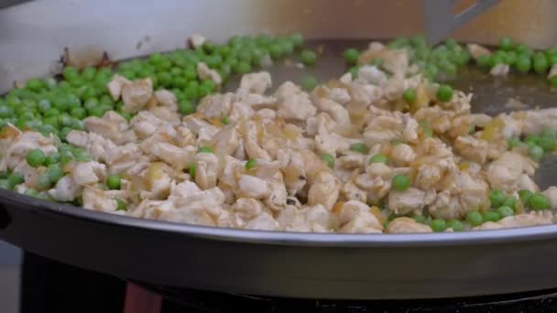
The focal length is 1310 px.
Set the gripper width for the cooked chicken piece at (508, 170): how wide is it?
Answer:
1.7 cm
